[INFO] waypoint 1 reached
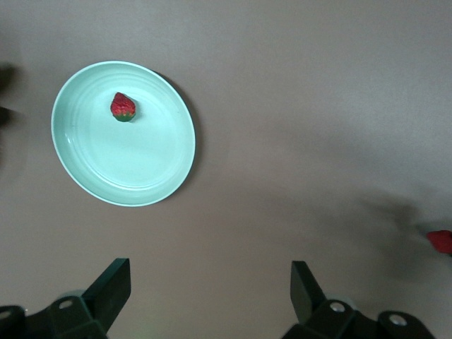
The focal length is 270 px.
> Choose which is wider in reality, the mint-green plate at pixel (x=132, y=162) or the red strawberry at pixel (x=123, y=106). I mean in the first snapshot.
mint-green plate
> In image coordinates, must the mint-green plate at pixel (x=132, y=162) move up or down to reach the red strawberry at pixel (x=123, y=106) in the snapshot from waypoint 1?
up
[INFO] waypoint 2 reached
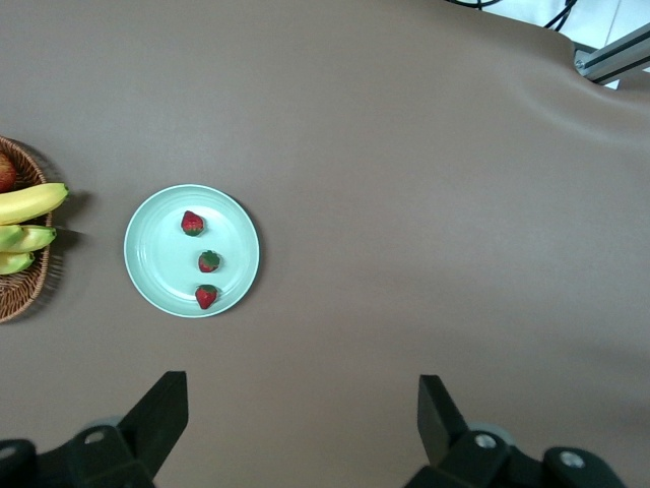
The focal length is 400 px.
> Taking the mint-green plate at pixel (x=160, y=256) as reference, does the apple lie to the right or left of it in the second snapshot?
left
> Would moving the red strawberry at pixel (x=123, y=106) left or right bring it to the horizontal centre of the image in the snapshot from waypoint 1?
right
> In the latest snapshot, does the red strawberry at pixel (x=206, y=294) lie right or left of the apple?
right
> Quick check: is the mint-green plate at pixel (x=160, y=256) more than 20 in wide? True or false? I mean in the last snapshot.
false
